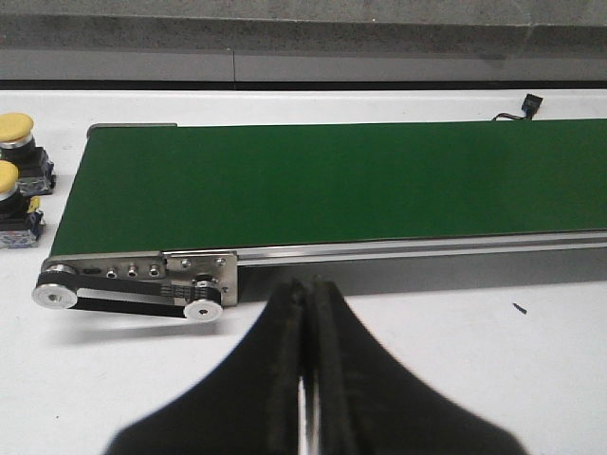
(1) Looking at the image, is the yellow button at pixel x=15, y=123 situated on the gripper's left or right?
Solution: From what I can see, left.
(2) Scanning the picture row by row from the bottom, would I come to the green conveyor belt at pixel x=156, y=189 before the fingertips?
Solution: No.
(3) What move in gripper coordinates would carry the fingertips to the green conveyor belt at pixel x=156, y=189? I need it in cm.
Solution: Shift 11.6cm to the left, 4.7cm down and 26.6cm forward.
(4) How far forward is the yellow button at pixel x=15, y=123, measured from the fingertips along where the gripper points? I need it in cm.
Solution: Something like 32.5cm.
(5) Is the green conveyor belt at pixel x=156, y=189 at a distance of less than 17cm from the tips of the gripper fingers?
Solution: No.
